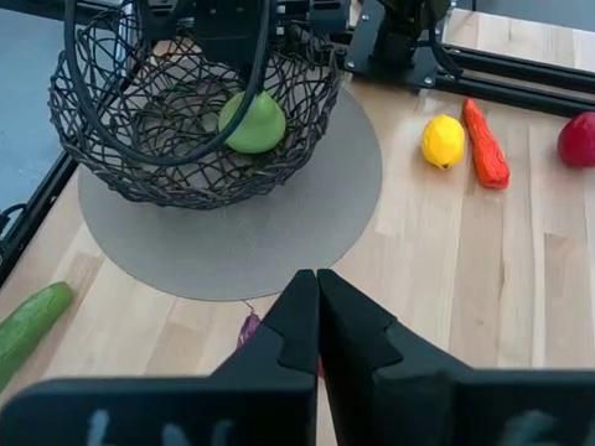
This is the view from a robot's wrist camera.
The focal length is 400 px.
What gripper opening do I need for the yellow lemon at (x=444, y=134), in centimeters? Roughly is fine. 5
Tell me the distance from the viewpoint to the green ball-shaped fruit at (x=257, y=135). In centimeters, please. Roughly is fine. 44
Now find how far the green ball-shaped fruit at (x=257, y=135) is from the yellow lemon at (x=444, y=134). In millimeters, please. 224
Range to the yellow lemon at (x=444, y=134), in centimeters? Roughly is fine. 47
